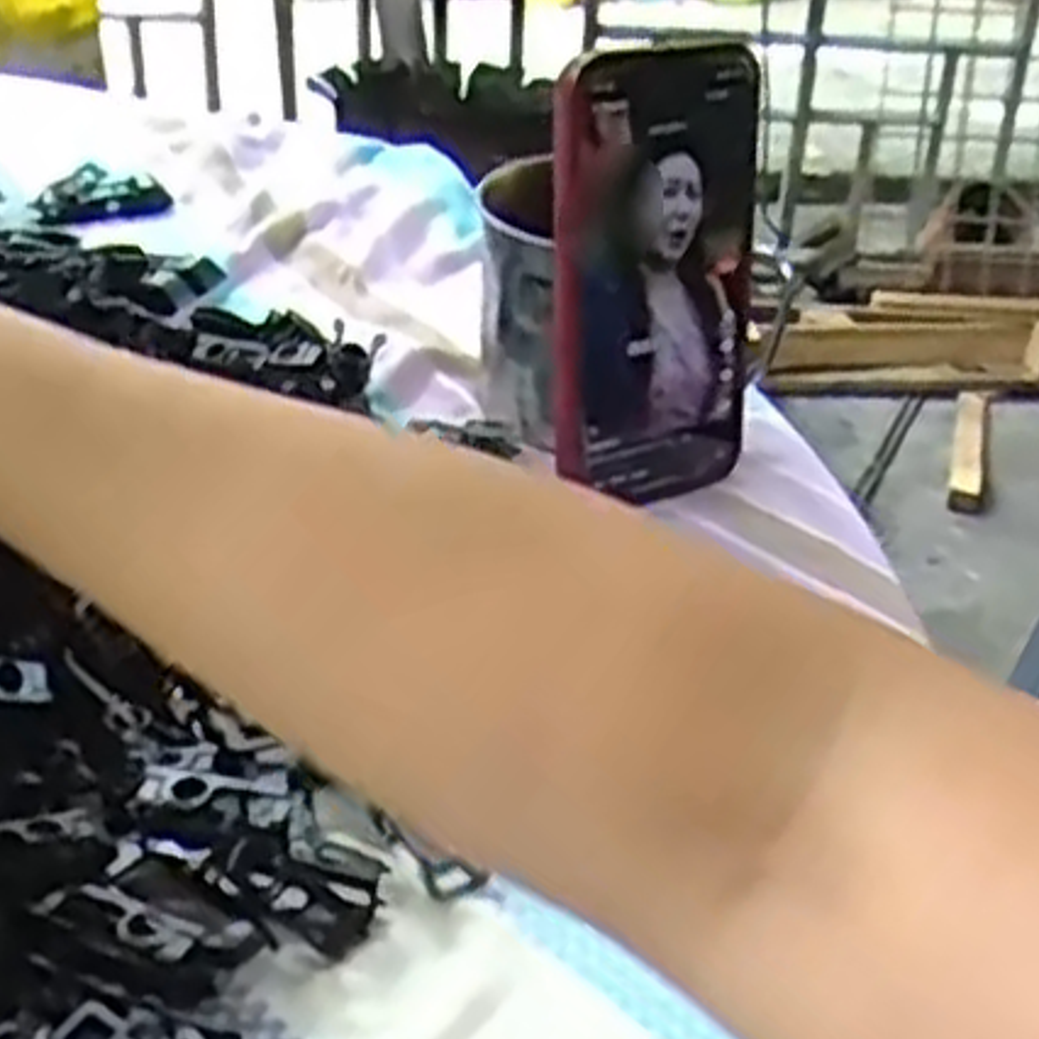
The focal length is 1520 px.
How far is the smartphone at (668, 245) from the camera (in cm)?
52.1
